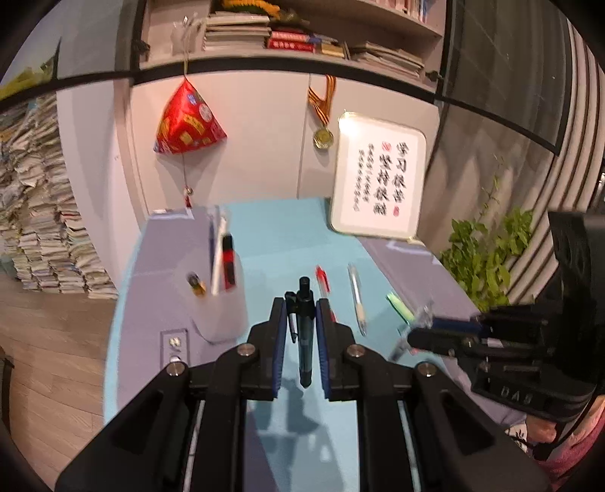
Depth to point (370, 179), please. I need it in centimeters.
43.2 cm
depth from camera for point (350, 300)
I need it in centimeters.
33.2 cm
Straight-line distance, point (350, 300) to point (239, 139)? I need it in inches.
21.2 in
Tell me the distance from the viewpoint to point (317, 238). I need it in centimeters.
43.8 cm
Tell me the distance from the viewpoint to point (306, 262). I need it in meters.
0.385 m
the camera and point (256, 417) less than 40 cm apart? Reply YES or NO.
YES
